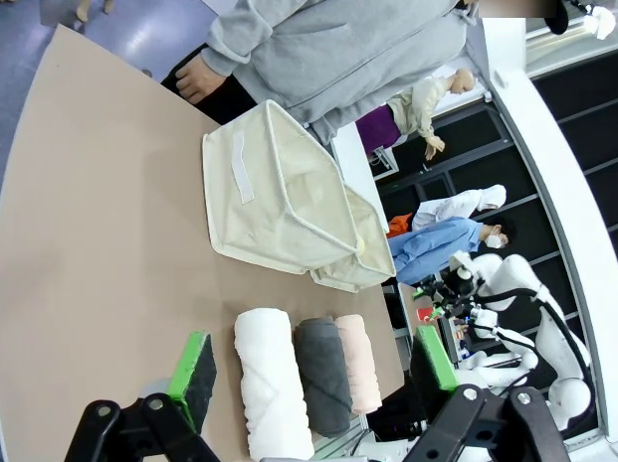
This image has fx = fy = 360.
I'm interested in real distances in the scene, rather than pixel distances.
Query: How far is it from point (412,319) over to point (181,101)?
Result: ~185.3 cm
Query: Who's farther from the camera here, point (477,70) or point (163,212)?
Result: point (477,70)
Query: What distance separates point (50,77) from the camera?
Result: ~32.4 cm
